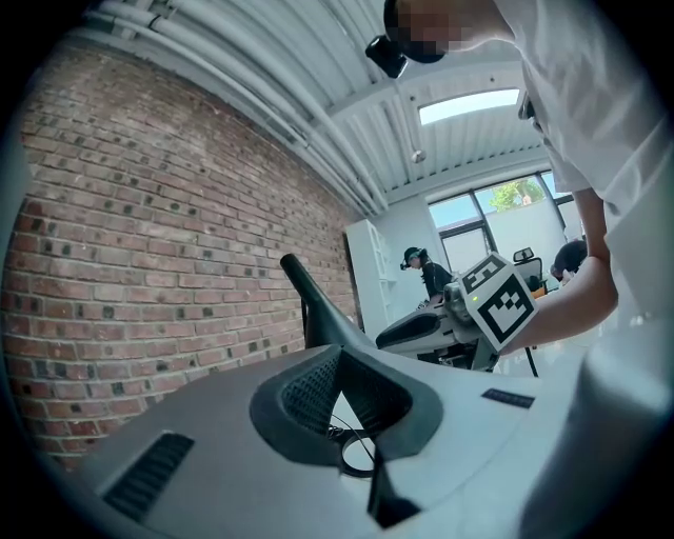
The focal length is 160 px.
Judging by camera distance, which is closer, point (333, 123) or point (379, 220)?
point (333, 123)

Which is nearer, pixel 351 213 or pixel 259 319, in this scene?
pixel 259 319

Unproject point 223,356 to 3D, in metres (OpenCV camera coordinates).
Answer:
(-0.457, 0.357, 0.507)

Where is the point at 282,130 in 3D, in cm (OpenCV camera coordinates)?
(-51.2, -127.2, 115.9)

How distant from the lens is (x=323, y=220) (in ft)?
4.930

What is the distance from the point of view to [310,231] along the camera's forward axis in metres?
1.257

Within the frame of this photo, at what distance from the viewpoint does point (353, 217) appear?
230.1 centimetres

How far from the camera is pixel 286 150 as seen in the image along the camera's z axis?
48.85 inches

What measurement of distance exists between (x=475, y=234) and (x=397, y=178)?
1.716 meters

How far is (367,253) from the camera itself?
63.60 inches

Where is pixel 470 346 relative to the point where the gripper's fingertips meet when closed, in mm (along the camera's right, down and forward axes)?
(141, 37, 29)

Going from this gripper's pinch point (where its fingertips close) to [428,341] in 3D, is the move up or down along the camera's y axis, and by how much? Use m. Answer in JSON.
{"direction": "down", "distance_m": 0.031}

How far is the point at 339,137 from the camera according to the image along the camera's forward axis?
1227 mm

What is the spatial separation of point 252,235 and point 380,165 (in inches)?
85.97

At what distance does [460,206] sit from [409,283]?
1776 millimetres

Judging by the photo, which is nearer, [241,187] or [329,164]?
[241,187]

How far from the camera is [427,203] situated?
2500 millimetres

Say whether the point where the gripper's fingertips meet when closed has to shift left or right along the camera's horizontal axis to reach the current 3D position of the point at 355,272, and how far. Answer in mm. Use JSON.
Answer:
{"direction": "right", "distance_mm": 173}

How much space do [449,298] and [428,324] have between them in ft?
0.165

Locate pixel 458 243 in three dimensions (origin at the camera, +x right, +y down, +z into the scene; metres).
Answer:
(2.141, -0.419, 2.426)

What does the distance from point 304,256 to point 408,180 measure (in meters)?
2.527

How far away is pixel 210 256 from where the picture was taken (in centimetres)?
56.3

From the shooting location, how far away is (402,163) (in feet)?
6.951

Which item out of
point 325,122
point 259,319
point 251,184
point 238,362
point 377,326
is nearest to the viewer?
point 238,362

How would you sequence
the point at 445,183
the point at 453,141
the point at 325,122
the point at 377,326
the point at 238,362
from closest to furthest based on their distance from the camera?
the point at 238,362 → the point at 325,122 → the point at 377,326 → the point at 453,141 → the point at 445,183

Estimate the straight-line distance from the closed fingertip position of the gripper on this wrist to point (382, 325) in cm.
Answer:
152.1

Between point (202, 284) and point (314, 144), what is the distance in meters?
1.535
